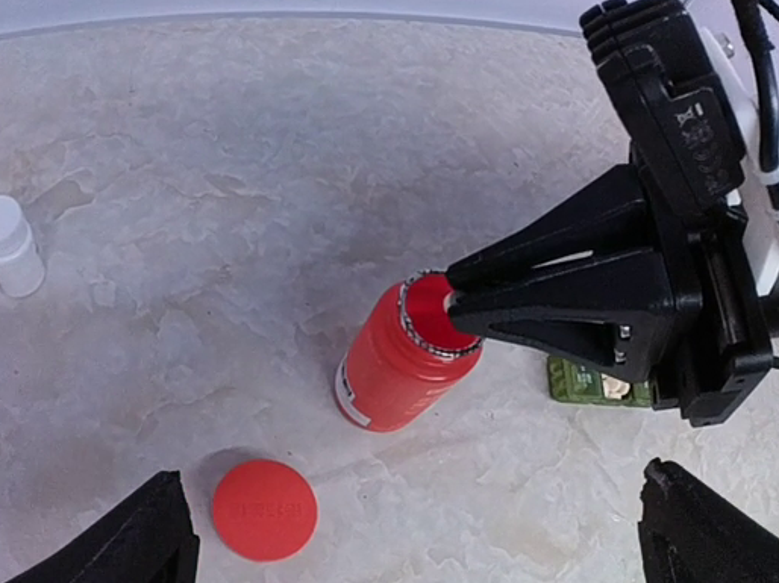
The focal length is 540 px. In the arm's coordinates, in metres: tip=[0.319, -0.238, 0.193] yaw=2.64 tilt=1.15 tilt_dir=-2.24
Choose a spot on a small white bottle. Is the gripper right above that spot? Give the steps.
Small white bottle: pixel (2, 229)
Where the gripper would land: (290, 553)
Gap right in the image: about -0.171 m
Gap up in the image: about 0.121 m
Image right, in the arm's axes = (cos(yaw), sin(yaw)) = (cos(2.64), sin(2.64)) = (-0.877, 0.481)
Image up, in the arm's axes = (-sin(yaw), cos(yaw)) = (-0.481, -0.877)
Move = gap right * image right + gap up * image up = -0.171 * (-0.877, 0.481) + 0.121 * (-0.481, -0.877) = (0.092, -0.188) m
Goal = tip + move = (0.319, -0.238) + (0.092, -0.188) = (0.411, -0.426) m
Distance to move = sqrt(0.092^2 + (-0.188)^2) = 0.209 m
Lined up (within 0.02 m)? 0.209 >= 0.02, so no
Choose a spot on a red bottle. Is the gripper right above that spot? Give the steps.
Red bottle: pixel (409, 355)
Where the gripper would land: (290, 553)
Gap right in the image: about 0.032 m
Gap up in the image: about 0.078 m
Image right, in the arm's axes = (cos(yaw), sin(yaw)) = (cos(2.64), sin(2.64)) = (-0.877, 0.481)
Image up, in the arm's axes = (-sin(yaw), cos(yaw)) = (-0.481, -0.877)
Move = gap right * image right + gap up * image up = 0.032 * (-0.877, 0.481) + 0.078 * (-0.481, -0.877) = (-0.066, -0.053) m
Goal = tip + move = (0.319, -0.238) + (-0.066, -0.053) = (0.253, -0.291) m
Distance to move = sqrt((-0.066)^2 + (-0.053)^2) = 0.085 m
Lined up (within 0.02 m)? 0.085 >= 0.02, so no
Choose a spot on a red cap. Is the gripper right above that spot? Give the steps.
Red cap: pixel (264, 503)
Where the gripper would land: (290, 553)
Gap right in the image: about -0.014 m
Gap up in the image: about 0.024 m
Image right, in the arm's axes = (cos(yaw), sin(yaw)) = (cos(2.64), sin(2.64)) = (-0.877, 0.481)
Image up, in the arm's axes = (-sin(yaw), cos(yaw)) = (-0.481, -0.877)
Move = gap right * image right + gap up * image up = -0.014 * (-0.877, 0.481) + 0.024 * (-0.481, -0.877) = (0.001, -0.028) m
Goal = tip + move = (0.319, -0.238) + (0.001, -0.028) = (0.320, -0.266) m
Distance to move = sqrt(0.001^2 + (-0.028)^2) = 0.028 m
Lined up (within 0.02 m)? 0.028 >= 0.02, so no
